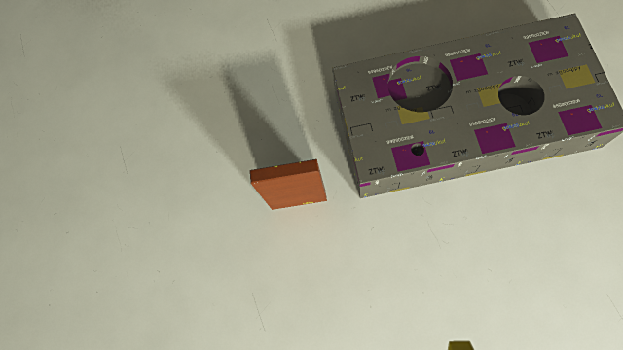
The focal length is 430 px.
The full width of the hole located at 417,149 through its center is 1cm.
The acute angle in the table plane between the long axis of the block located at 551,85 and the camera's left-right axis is 11 degrees.
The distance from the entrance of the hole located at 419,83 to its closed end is 1cm.
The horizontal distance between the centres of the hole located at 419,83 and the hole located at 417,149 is 5cm.
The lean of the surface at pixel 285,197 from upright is 0 degrees.
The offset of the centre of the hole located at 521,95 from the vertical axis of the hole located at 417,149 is 8cm.
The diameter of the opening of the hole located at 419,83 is 5cm.
